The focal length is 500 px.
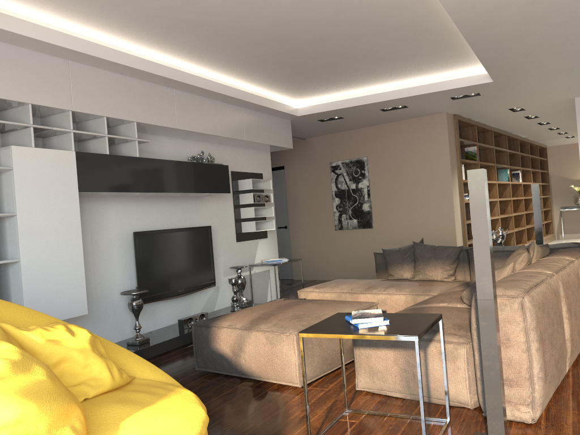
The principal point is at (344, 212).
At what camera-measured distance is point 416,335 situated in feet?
7.17

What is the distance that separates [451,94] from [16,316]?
205 inches

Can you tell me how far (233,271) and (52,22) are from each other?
11.2 ft

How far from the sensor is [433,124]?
747 centimetres

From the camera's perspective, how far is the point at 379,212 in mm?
8035

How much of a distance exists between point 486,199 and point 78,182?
127 inches

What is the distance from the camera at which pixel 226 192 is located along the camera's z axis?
18.3 feet

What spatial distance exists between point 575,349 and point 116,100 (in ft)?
13.4

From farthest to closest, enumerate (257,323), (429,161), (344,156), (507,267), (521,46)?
(344,156) → (429,161) → (521,46) → (257,323) → (507,267)

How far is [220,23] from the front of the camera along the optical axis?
12.8 ft

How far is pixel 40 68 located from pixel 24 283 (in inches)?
62.2

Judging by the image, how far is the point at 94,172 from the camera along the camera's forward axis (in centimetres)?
406

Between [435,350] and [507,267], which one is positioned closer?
[435,350]

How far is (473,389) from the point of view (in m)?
2.66

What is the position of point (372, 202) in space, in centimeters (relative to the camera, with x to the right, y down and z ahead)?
(46, -16, 809)

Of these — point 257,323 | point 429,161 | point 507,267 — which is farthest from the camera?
point 429,161

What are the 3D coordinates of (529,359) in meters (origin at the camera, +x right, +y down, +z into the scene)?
(0.91, 0.73, 2.47)

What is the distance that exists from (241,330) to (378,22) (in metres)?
2.69

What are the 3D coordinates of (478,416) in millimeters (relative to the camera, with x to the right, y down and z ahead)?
(704, 1073, 2621)

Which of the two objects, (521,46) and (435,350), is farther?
(521,46)

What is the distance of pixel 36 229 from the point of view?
3.58 metres

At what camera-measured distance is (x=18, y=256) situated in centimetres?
347

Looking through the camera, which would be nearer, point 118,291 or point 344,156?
point 118,291
